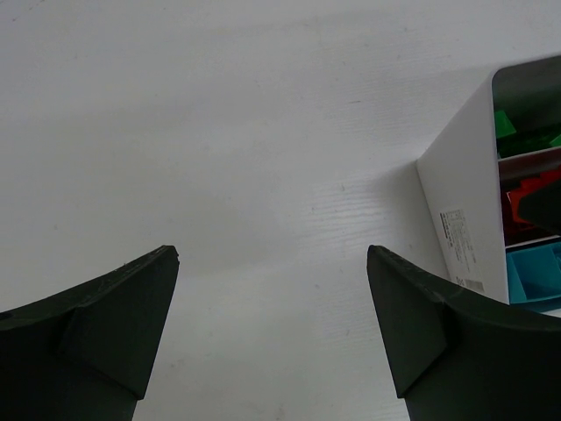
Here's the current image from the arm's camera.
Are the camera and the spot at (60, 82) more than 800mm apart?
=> no
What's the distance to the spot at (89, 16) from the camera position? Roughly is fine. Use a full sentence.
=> In this image, the depth of the spot at (89, 16) is roughly 358mm.
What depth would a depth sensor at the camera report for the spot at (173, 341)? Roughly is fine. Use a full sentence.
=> The camera's distance to the spot at (173, 341) comes out to 289mm.
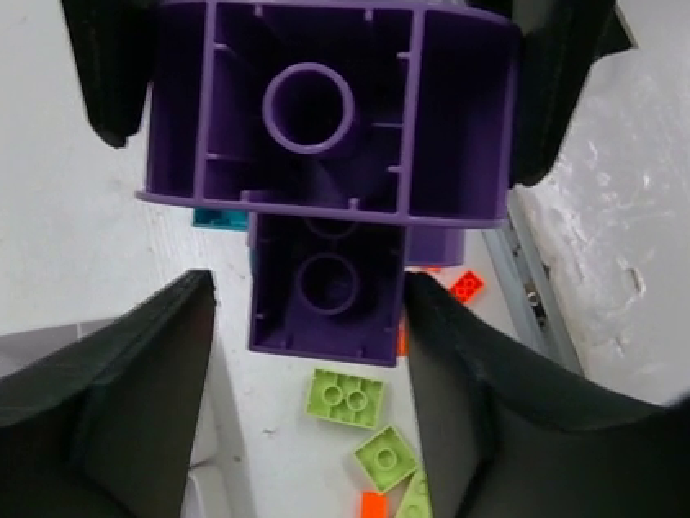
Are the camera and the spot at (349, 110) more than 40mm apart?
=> yes
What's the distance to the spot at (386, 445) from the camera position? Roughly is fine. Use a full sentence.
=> In this image, the depth of the spot at (386, 445) is roughly 419mm.
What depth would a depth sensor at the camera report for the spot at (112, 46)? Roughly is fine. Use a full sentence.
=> The camera's distance to the spot at (112, 46) comes out to 94mm.
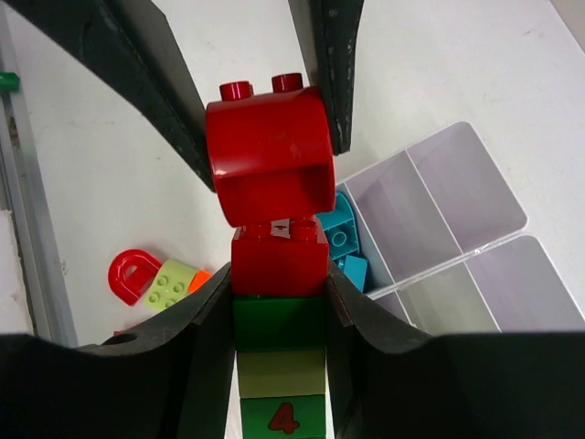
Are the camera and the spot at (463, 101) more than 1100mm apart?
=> no
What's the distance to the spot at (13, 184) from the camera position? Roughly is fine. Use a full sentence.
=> In this image, the depth of the spot at (13, 184) is roughly 366mm.
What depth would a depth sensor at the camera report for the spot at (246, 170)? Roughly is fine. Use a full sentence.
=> The camera's distance to the spot at (246, 170) comes out to 96mm.
